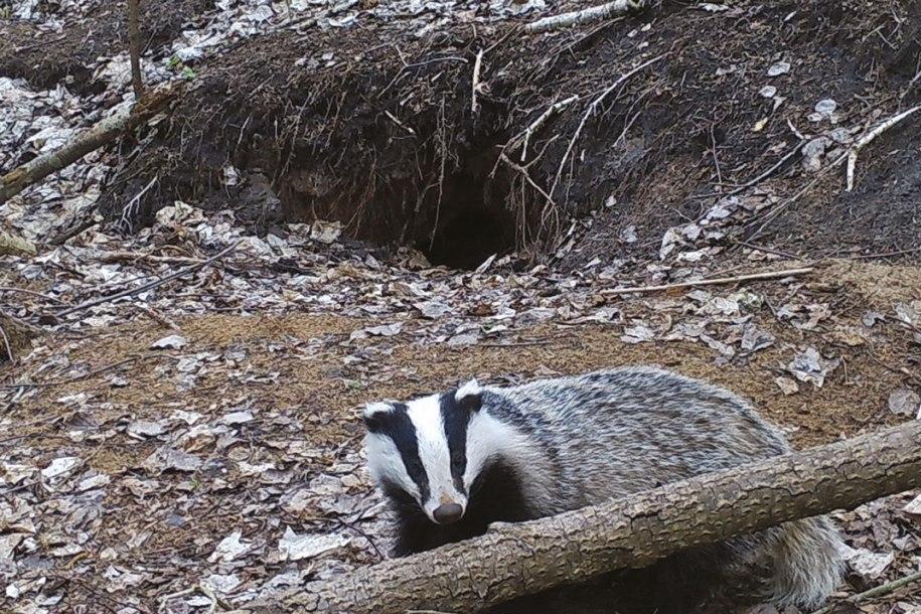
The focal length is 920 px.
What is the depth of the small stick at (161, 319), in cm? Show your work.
Opposite edges: (136, 305), (180, 331)
Physical size ~ 33.1 cm
Size in pixels = sqrt((180 - 136)**2 + (331 - 305)**2) = 51 px
Distance = focal length * physical size / size in pixels = 920 * 33.1 / 51 = 597.1 cm
